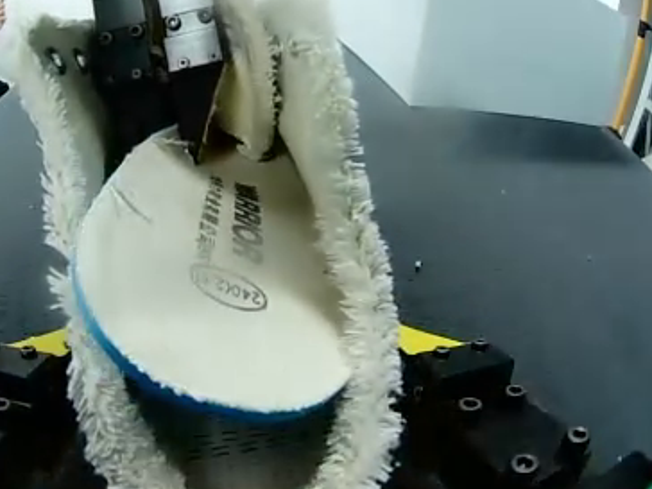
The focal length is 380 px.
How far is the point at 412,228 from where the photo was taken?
18.2 cm

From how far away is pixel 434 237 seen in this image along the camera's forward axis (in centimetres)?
17.9

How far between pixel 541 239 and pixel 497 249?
0.038 m

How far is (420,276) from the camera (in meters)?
0.159

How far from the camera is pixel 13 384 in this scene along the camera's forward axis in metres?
0.054

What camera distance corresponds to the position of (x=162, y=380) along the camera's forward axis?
0.202 ft

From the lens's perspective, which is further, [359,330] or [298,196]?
[298,196]

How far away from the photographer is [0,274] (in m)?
0.116

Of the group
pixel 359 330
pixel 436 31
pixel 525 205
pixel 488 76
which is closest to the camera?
pixel 359 330

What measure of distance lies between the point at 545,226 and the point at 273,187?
0.168 m

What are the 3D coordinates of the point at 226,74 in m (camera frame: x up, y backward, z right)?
(0.061, -0.122, -0.034)

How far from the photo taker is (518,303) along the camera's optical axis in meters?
0.154

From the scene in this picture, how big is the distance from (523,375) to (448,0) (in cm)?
25.4

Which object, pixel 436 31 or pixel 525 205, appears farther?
pixel 436 31

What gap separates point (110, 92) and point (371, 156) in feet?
0.502

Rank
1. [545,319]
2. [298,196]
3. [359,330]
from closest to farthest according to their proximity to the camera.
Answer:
[359,330], [298,196], [545,319]

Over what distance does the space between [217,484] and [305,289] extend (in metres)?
0.057

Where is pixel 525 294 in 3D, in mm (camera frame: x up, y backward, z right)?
(-26, -158, 94)

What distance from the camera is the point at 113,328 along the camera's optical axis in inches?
2.50

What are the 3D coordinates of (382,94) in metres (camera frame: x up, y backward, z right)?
(0.125, -0.304, 0.052)

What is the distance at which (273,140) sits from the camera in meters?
0.132

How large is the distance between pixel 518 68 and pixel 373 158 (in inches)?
7.74

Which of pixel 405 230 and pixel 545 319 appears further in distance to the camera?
pixel 405 230
